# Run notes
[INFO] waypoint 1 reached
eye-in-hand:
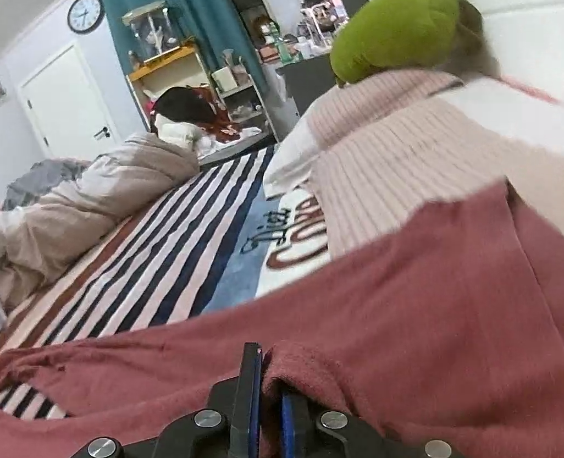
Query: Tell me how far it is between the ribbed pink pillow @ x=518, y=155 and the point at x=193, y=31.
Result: 282.3 centimeters.
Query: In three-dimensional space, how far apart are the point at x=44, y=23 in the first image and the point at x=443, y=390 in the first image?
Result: 396.2 centimeters.
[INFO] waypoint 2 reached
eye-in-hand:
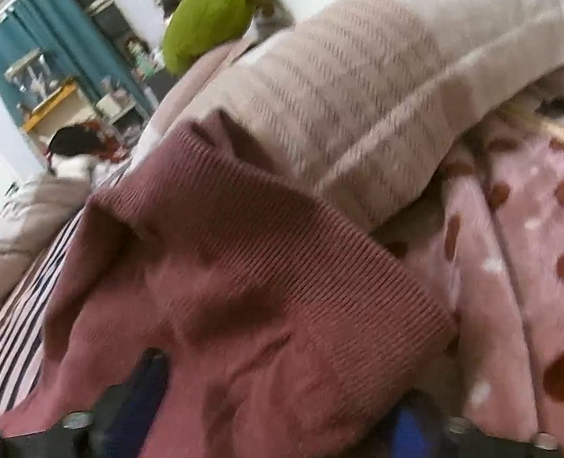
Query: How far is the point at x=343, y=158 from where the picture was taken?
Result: 14.4 centimeters.
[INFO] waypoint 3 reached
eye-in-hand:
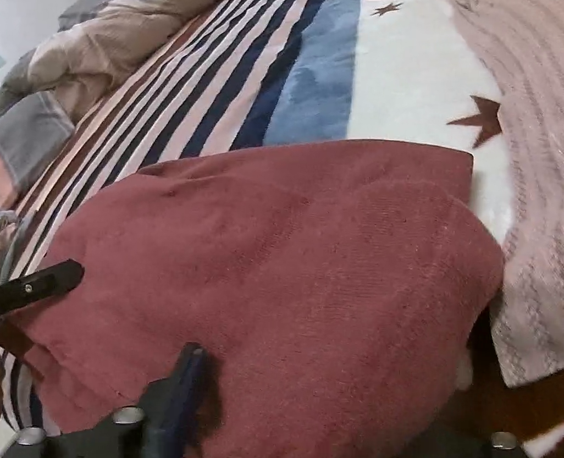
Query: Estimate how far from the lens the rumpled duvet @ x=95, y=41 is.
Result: 69.5 centimeters.
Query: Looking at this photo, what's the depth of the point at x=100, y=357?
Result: 13.6 centimeters.
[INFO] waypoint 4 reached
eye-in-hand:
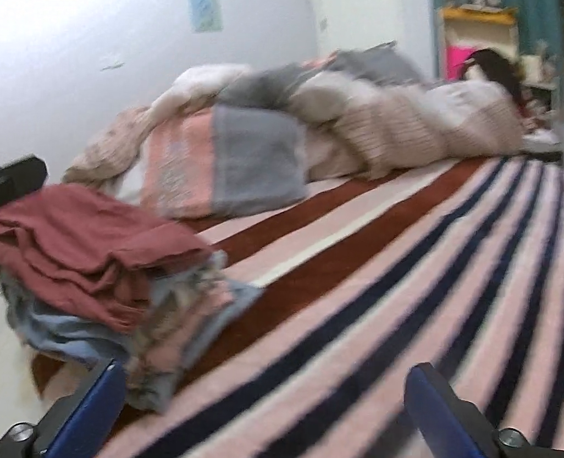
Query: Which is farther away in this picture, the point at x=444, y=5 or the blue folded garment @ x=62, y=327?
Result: The point at x=444, y=5.
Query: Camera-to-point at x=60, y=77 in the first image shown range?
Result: 261.7 centimeters.
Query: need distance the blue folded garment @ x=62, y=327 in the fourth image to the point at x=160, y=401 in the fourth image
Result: 11.8 centimeters.
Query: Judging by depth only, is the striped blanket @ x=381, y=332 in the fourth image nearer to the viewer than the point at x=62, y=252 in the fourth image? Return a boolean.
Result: False
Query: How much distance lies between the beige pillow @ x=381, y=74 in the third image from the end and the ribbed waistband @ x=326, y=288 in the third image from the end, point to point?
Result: 10.7 centimeters.
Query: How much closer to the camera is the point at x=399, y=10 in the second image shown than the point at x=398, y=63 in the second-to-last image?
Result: 7.6 centimeters.
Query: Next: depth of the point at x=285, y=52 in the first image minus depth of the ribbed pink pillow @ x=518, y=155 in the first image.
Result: 115.7 centimeters.
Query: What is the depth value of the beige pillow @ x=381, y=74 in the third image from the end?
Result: 14.3 centimeters.
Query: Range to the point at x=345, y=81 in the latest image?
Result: 75.1 centimeters.
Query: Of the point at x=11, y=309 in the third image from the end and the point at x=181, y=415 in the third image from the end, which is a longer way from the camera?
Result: The point at x=11, y=309 in the third image from the end.
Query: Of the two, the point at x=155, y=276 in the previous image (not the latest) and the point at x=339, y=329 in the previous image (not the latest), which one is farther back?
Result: The point at x=155, y=276 in the previous image (not the latest).
